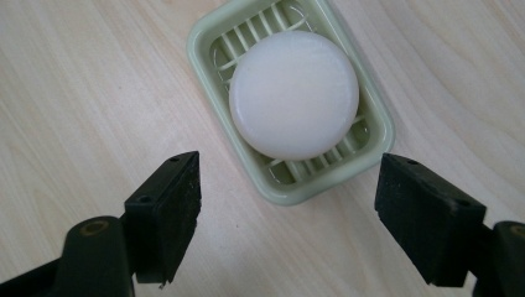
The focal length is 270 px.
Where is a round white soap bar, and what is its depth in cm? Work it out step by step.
Location: (295, 94)
Endpoints: (235, 122), (353, 68)
Size in the image = √((353 - 235)² + (122 - 68)²) = 130 px
True size ≈ 6.3 cm
Distance = focal length × true size / size in the image = 270 × 6.3 / 130 = 13.1 cm
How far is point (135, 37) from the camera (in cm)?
19.6
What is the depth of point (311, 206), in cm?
18.2
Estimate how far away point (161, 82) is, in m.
0.194
